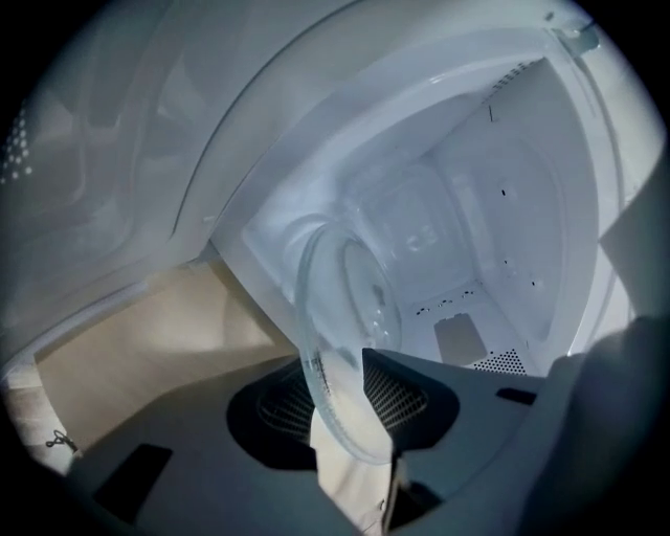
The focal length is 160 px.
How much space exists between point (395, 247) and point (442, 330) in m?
0.186

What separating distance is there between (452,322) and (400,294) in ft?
0.429

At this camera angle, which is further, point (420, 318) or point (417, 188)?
point (420, 318)

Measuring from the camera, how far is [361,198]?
273 mm

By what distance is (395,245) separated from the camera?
31.1 cm

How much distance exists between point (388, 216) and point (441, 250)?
0.128 meters

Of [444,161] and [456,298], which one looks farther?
[456,298]

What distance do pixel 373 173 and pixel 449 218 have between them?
0.164 meters

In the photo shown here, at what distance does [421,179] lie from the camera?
241mm

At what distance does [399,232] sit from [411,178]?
106 millimetres

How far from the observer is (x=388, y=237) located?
0.307 meters

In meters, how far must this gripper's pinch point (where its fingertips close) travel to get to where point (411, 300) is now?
0.292

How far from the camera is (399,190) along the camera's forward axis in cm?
26.3

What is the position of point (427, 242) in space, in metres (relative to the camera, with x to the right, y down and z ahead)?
(0.178, -0.057, 0.288)

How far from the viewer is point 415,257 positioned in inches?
12.18

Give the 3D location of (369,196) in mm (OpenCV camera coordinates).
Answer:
(57, -138, 274)

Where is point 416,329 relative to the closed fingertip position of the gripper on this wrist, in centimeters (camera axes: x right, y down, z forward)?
(15.3, 6.7, 18.6)

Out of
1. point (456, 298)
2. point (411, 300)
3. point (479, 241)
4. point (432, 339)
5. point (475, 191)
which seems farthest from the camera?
point (411, 300)

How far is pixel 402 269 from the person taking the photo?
329 millimetres

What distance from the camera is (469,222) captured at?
0.712ft

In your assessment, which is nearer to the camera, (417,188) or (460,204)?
(460,204)

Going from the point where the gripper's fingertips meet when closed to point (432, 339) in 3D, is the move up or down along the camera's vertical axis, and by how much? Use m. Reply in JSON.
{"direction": "down", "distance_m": 0.072}

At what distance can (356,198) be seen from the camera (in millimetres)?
266

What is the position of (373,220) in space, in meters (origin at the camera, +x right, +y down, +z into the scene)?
(0.069, -0.099, 0.298)

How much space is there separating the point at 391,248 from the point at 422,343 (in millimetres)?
196

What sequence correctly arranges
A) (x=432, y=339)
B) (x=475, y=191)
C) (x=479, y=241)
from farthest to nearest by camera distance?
(x=432, y=339), (x=479, y=241), (x=475, y=191)
